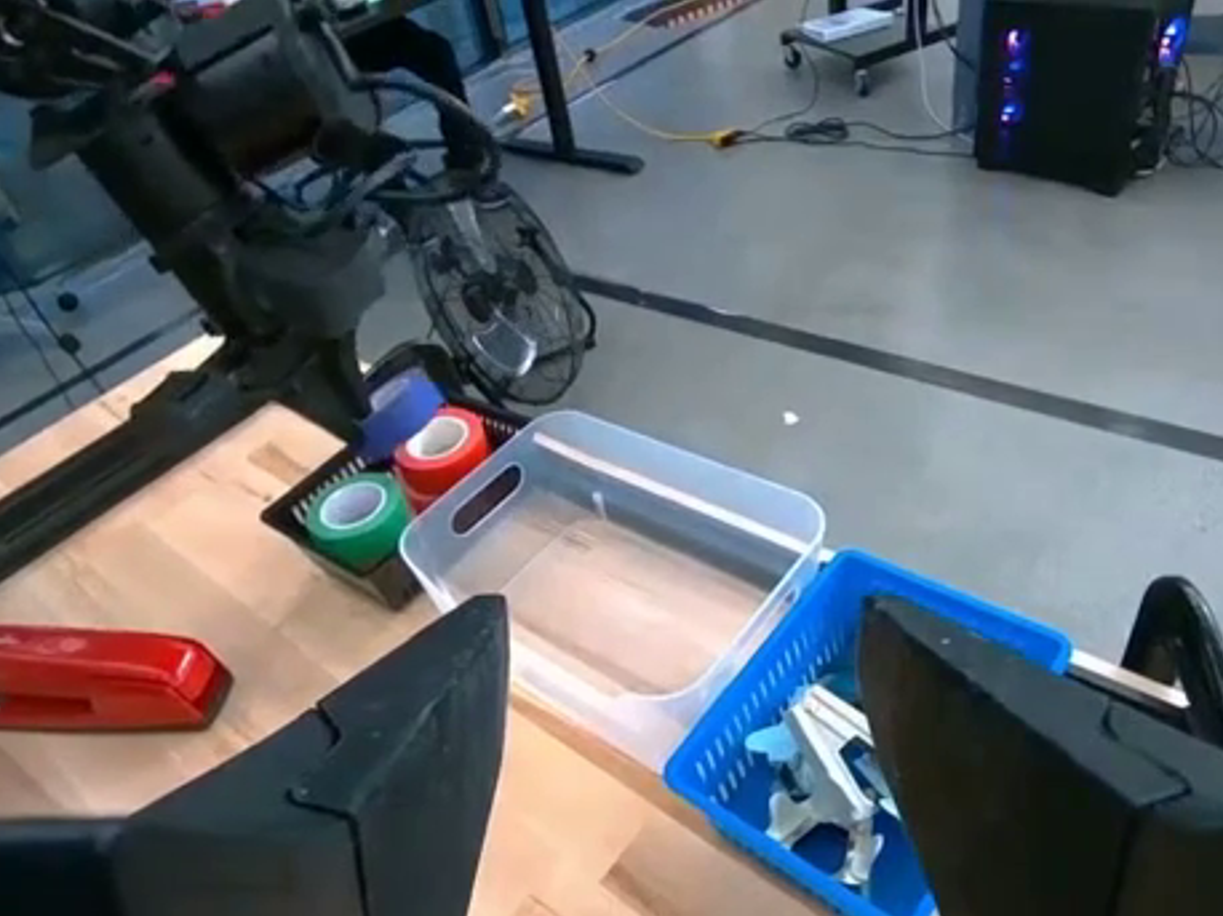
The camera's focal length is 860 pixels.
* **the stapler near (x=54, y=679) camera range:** 49cm.
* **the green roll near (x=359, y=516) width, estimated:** 6cm.
